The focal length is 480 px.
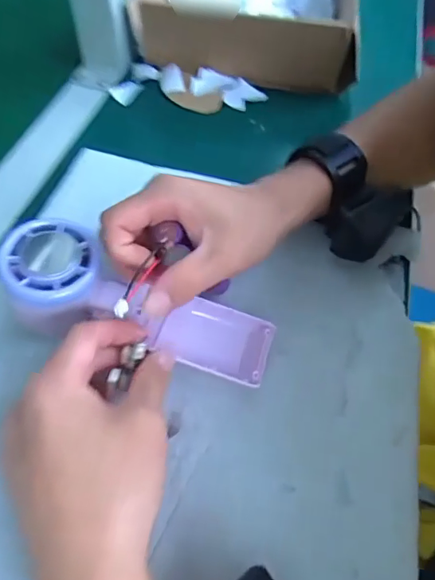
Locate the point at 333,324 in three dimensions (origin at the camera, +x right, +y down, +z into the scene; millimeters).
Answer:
(77, 22, 318)

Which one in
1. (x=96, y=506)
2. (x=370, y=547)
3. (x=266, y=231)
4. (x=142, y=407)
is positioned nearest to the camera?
(x=96, y=506)

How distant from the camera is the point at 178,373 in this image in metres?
0.298

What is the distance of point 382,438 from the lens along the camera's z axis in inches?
10.94

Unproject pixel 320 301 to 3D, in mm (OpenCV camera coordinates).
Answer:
(71, 7, 329)

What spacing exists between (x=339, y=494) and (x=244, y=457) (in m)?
0.053

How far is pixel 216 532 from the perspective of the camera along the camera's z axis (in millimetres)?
257

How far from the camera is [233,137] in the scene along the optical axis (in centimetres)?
46.9

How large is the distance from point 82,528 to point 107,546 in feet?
0.038

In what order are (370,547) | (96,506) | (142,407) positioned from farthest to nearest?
(370,547)
(142,407)
(96,506)

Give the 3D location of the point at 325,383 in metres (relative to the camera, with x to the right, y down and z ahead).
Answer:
(0.066, 0.056, 0.297)

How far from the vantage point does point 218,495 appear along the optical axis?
26.7cm

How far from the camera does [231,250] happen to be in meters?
0.274

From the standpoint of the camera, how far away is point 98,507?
0.197 metres

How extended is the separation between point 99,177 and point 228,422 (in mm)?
216

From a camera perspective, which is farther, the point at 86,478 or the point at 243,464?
the point at 243,464

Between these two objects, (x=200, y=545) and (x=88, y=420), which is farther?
(x=200, y=545)

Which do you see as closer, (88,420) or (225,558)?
(88,420)

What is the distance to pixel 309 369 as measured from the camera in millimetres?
302

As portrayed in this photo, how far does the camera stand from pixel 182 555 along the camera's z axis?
9.79 inches

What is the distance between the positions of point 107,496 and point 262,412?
115 mm

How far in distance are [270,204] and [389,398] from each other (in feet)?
0.450

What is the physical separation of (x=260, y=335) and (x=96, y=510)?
0.139 metres
